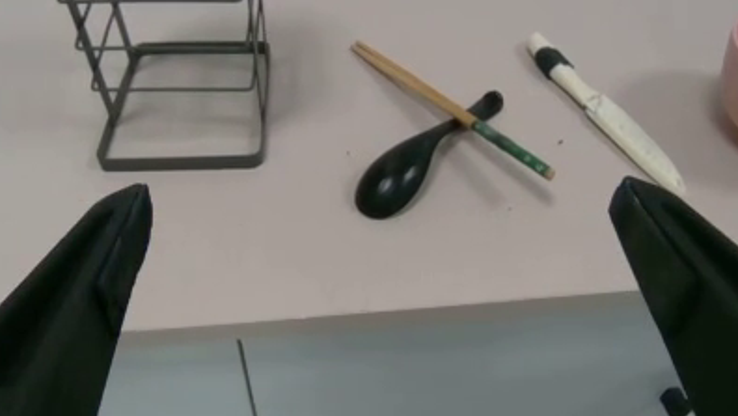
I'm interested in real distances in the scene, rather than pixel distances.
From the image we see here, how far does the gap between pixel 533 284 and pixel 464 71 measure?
23.4 cm

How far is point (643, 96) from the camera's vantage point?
513 millimetres

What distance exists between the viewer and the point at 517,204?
1.343 ft

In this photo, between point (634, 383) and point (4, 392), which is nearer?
point (4, 392)

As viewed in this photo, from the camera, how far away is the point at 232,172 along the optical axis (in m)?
0.421

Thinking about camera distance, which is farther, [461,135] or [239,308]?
[461,135]

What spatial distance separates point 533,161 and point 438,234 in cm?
7.9

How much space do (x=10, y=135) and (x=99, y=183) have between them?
10.0cm

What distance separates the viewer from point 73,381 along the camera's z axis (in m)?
0.086

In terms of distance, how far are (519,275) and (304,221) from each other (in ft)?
0.447

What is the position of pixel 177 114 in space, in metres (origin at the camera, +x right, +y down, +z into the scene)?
(-0.148, -0.071, 0.465)

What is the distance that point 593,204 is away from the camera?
1.354ft

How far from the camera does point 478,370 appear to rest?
42.3 cm

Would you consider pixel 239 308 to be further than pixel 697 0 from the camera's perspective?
No

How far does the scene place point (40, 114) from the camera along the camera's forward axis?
0.465 metres

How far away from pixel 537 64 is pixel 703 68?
150mm

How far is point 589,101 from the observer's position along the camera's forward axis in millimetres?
488

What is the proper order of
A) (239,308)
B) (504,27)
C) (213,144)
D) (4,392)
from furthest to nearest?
1. (504,27)
2. (213,144)
3. (239,308)
4. (4,392)

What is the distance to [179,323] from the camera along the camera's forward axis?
0.328 metres

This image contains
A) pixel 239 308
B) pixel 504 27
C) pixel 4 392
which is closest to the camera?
pixel 4 392

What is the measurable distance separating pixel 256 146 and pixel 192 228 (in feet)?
0.287

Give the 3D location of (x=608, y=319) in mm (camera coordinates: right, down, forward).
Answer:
(154, 73, 397)

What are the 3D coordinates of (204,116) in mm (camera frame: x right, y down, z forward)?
(-127, -69, 464)
